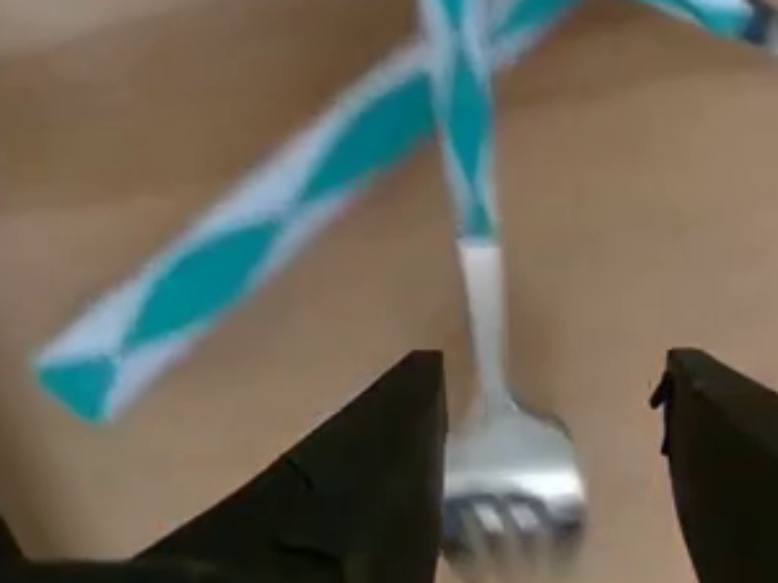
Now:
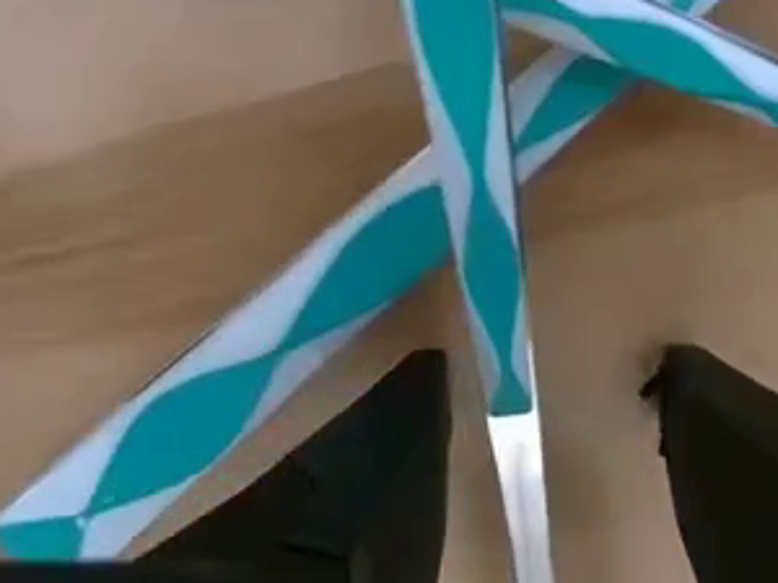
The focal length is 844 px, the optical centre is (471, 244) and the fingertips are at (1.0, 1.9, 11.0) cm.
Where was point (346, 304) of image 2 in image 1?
[341, 163]
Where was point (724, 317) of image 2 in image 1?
[655, 185]
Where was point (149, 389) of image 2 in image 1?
[175, 240]
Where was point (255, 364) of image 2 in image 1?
[269, 220]
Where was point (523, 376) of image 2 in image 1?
[487, 206]
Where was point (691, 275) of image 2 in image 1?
[629, 150]
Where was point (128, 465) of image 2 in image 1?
[158, 308]
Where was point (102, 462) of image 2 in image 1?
[135, 305]
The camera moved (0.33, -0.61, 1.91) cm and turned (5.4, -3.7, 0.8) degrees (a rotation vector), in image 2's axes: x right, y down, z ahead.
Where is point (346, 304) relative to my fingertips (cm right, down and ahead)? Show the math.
Same point in image 1: (341, 163)
Lens distortion: small
Without the rotation = (341, 163) rotated by (-5.4, 3.7, -0.8) degrees = (396, 245)
Disparity in y = 245 - 304 = -59 px
Pixels from centre = 245 - 244 = 1 px
Depth = (focal length × move down - pixels from centre × move ahead) / disparity = (844 × (-0.61) - 1 × 1.91) / (-59) = (-514.84 - 1.91) / (-59) = -516.75 / (-59) = 8.8 cm
Right of the camera = (x - centre x) × depth / focal length = (346 - 471) × 8.8 / 844 = -1.3 cm
Down from the camera = (y - centre y) × depth / focal length = (304 - 244) × 8.8 / 844 = 0.6 cm
From the fingertips = (right, down, depth) - fingertips = (-1.3, 0.6, 8.8) - (1.0, 1.9, 11.0) = (-2.3, -1.3, -2.2) cm
Would the fingertips close on that exact spot? no
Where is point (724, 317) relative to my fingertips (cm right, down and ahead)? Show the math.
Same point in image 1: (655, 185)
Lens distortion: small
Without the rotation = (655, 185) rotated by (-5.4, 3.7, -0.8) degrees = (712, 261)
Disparity in y = 261 - 317 = -56 px
Pixels from centre = 261 - 244 = 17 px
Depth = (focal length × move down - pixels from centre × move ahead) / disparity = (844 × (-0.61) - 17 × 1.91) / (-56) = (-514.84 - 32.47) / (-56) = -547.31 / (-56) = 9.8 cm
Right of the camera = (x - centre x) × depth / focal length = (724 - 471) × 9.8 / 844 = 2.9 cm
Down from the camera = (y - centre y) × depth / focal length = (317 - 244) × 9.8 / 844 = 0.8 cm
From the fingertips = (right, down, depth) - fingertips = (2.9, 0.8, 9.8) - (1.0, 1.9, 11.0) = (1.9, -1.1, -1.2) cm
Would the fingertips close on that exact spot? maybe
